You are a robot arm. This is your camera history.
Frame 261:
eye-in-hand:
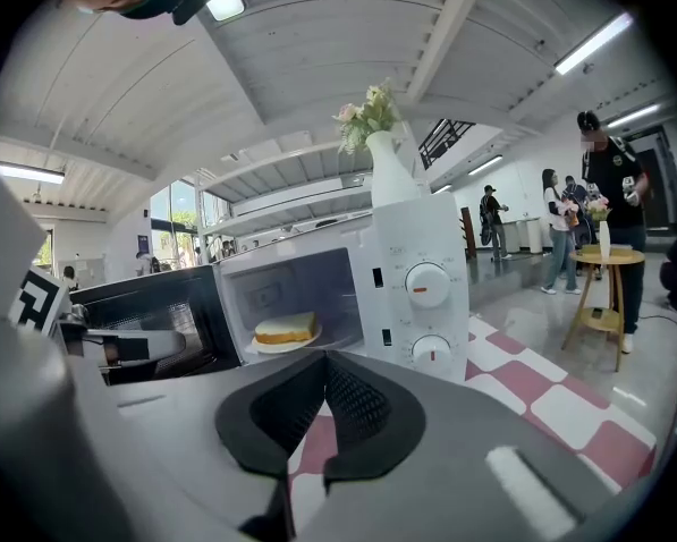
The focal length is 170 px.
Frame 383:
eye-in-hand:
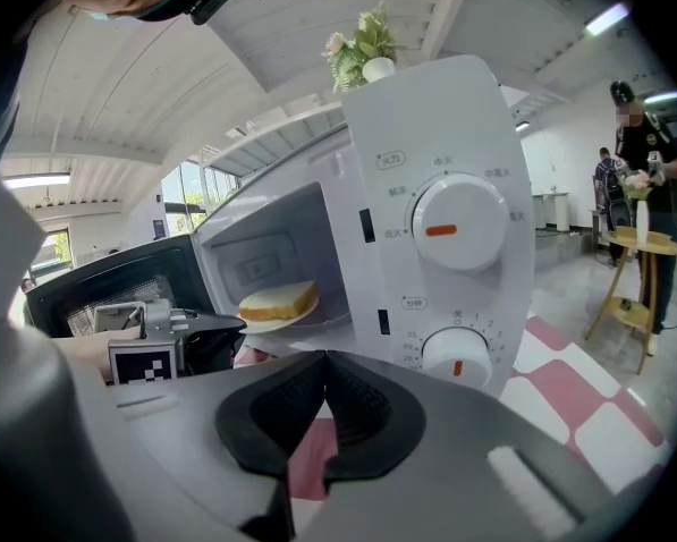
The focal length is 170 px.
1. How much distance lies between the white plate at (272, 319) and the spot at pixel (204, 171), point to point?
170.9 centimeters
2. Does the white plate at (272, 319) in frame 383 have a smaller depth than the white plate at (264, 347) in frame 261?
yes
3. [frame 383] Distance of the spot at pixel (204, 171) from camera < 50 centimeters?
no
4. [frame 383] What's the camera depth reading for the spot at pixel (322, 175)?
12.1 centimeters
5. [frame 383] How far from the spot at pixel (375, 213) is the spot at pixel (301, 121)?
147.9 centimeters
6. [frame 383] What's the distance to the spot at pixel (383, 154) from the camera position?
7.2 centimeters
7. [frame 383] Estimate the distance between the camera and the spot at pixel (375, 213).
8.6 centimeters
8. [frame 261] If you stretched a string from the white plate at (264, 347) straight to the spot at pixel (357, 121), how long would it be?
50.4 centimeters
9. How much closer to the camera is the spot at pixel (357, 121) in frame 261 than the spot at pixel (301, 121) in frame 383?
73.6 centimeters
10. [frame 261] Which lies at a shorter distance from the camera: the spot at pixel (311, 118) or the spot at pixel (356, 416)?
the spot at pixel (356, 416)
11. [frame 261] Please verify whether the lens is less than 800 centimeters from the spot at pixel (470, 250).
yes
